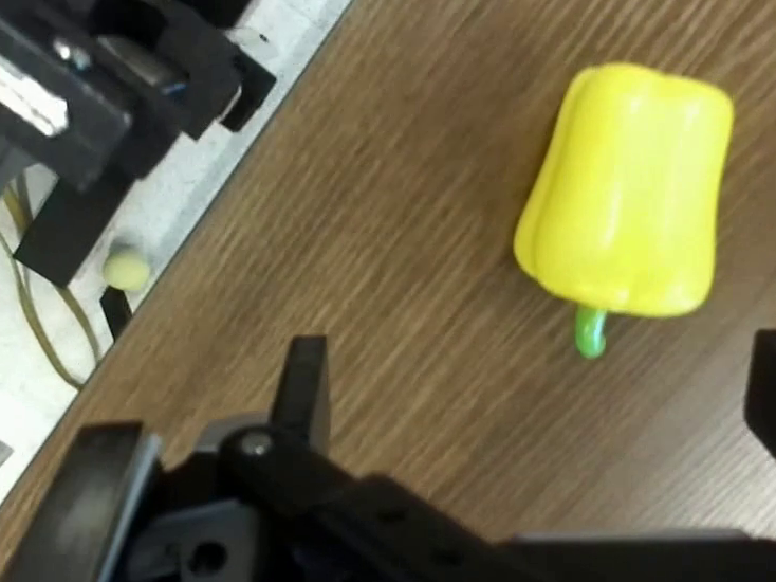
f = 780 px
**narrower than 10 cm, the pepper @ (628, 196)?
Options: Yes | No**
Yes

**Estimate depth: the pepper @ (628, 196).
Options: 39.7 cm | 169.6 cm | 82.1 cm | 19.2 cm**
19.2 cm

